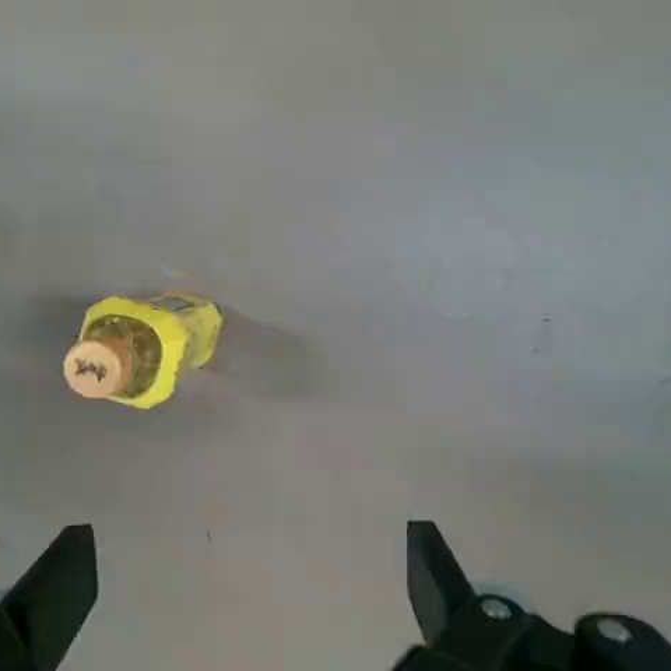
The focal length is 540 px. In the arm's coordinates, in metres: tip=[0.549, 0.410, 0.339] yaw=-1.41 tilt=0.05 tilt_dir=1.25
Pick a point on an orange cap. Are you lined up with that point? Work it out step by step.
Orange cap: at (99, 366)
Where the gripper would land: (292, 364)
Gap right in the picture: about -0.087 m
Gap up in the picture: about 0.030 m
Picture right, in the arm's axes = (cos(yaw), sin(yaw)) = (cos(-1.41), sin(-1.41)) = (0.160, -0.987)
Picture up, in the arm's axes = (-sin(yaw), cos(yaw)) = (0.987, 0.160)
Move = gap right * picture right + gap up * picture up = -0.087 * (0.160, -0.987) + 0.030 * (0.987, 0.160) = (0.016, 0.091) m
New position = tip + move = (0.549, 0.410) + (0.016, 0.091) = (0.565, 0.501) m
Distance to move = sqrt(0.016^2 + 0.091^2) = 0.092 m
Lined up (within 0.02 m)? 0.092 >= 0.02, so no
